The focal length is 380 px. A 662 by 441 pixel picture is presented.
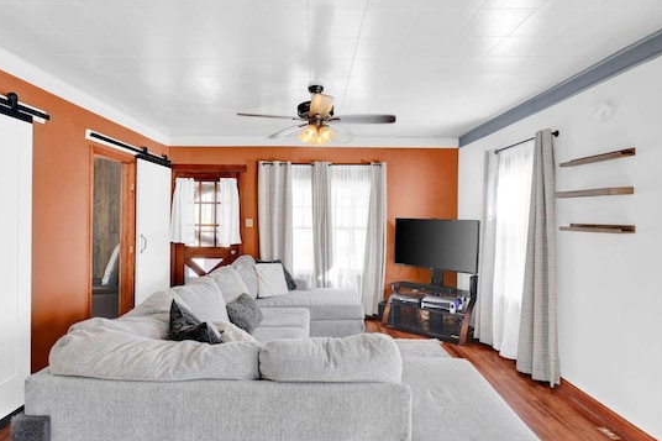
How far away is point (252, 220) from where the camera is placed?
5.44 m

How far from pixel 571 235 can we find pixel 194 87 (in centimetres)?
343

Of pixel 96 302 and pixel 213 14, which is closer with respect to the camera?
pixel 213 14

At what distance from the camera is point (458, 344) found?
14.6 feet

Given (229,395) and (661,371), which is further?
(661,371)

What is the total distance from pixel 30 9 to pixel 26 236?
5.01ft

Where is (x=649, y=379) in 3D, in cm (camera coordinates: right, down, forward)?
(198, 99, 246)

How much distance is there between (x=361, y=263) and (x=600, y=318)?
2.98 metres

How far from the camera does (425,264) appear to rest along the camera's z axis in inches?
196

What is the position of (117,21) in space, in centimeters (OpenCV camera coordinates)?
(-124, -116, 218)

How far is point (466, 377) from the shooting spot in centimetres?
217

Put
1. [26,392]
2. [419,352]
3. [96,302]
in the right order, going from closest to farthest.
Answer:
[26,392], [419,352], [96,302]

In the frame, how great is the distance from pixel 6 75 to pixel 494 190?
15.0ft

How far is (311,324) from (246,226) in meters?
1.96

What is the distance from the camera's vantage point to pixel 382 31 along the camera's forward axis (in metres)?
2.30

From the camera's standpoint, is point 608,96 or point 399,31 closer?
point 399,31

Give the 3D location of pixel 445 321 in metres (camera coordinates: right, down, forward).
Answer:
(1.44, 1.28, 4.93)

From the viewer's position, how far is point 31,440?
150 cm

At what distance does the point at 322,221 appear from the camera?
5333mm

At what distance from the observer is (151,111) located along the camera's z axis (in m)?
4.13

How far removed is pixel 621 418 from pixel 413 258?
107 inches

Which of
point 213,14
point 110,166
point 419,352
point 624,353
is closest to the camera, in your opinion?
point 213,14

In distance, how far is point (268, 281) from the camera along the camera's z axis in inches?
179
